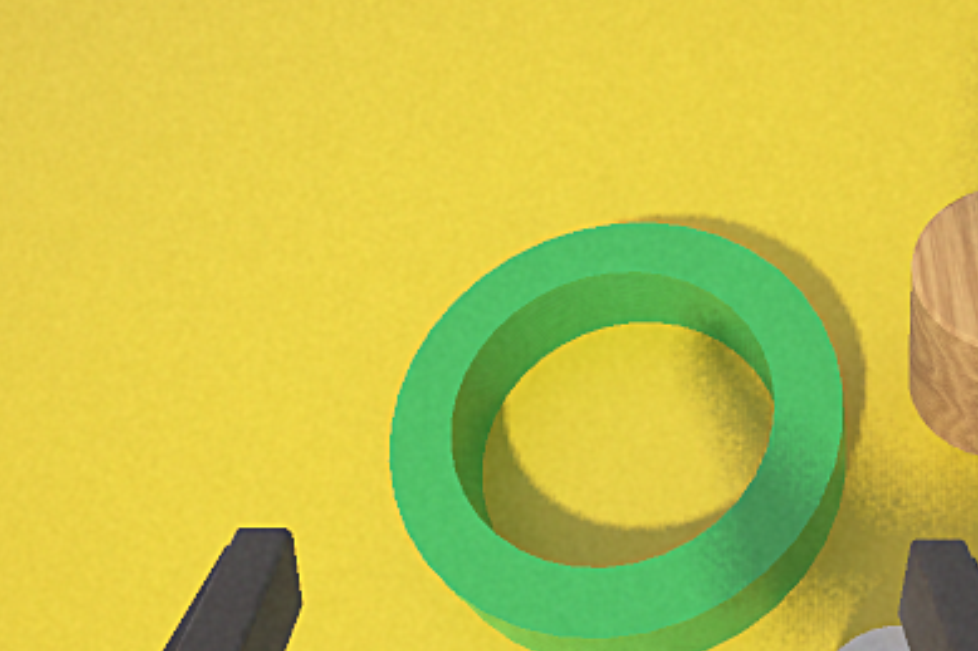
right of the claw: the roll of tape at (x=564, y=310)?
no
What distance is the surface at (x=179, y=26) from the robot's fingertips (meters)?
0.345 m
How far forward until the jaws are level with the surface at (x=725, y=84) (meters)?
0.231 m
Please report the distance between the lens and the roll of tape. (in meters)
0.284 m
